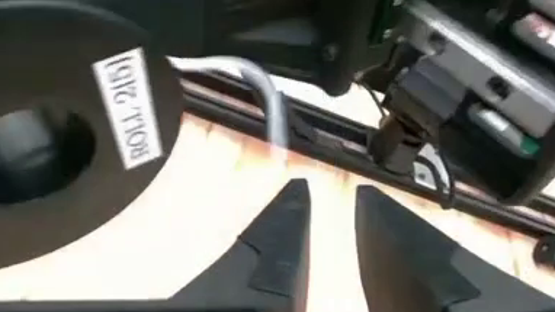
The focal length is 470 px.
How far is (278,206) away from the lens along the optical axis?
91 millimetres

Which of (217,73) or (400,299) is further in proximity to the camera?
(217,73)

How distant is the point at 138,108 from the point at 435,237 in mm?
70

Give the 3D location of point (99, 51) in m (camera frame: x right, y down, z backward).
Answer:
(-0.036, -0.021, -0.095)

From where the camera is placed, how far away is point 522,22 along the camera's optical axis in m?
0.110

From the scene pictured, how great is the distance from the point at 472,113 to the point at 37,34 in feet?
0.358

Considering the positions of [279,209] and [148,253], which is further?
[148,253]

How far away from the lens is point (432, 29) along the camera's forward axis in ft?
0.395

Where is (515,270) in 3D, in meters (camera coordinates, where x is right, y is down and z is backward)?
(0.286, 0.137, -0.566)

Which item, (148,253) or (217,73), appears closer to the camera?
(148,253)

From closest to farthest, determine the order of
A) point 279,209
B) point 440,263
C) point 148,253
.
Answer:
point 440,263 → point 279,209 → point 148,253

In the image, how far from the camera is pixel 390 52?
0.137 meters

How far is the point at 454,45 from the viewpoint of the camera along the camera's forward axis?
0.386ft

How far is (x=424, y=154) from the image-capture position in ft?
1.864

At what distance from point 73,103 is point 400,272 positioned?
0.072 meters

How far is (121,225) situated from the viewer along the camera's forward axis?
425 millimetres

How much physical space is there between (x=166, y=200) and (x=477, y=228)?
383mm

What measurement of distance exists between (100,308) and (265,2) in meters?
0.100

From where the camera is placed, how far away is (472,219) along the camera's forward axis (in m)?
0.595

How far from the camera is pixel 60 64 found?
0.301 ft

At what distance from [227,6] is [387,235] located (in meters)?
0.069

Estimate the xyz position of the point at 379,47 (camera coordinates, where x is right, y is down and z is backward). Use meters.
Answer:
(0.029, -0.031, -0.132)

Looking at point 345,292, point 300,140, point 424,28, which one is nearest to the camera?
point 424,28
